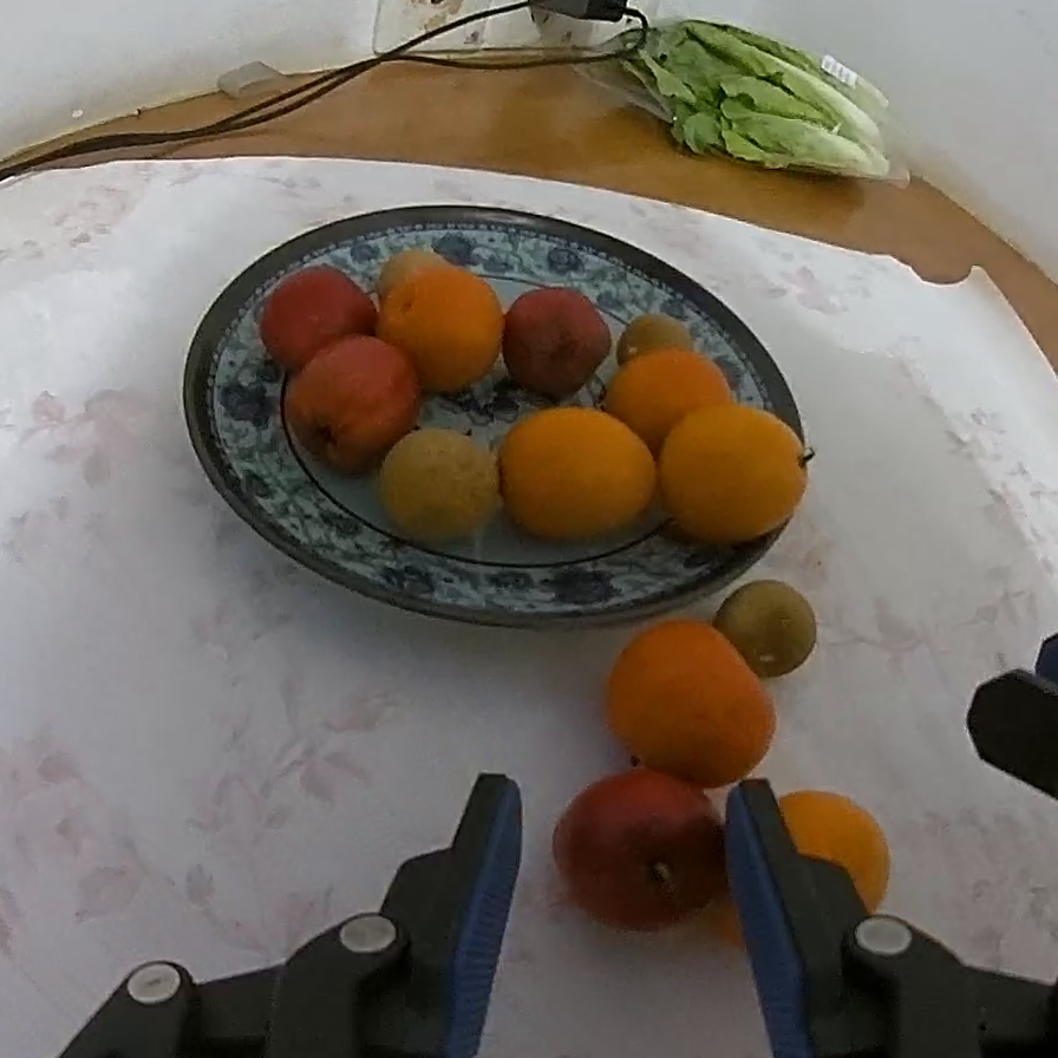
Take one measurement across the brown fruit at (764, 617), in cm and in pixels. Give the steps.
Actual span ≈ 2.4 cm
Edges: (739, 588), (804, 663)
Span in pixels = √((804 - 739)² + (663 - 588)²) = 99 px
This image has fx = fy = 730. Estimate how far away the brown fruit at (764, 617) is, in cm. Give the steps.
Distance from the camera = focal length × actual span / span in pixels = 730 × 2.4 / 99 = 17.7 cm
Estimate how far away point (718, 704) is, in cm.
13.7
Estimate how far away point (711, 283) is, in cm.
28.5
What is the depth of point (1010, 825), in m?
0.179
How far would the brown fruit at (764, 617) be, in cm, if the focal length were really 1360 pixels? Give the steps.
Distance from the camera = focal length × actual span / span in pixels = 1360 × 2.4 / 99 = 33.0 cm
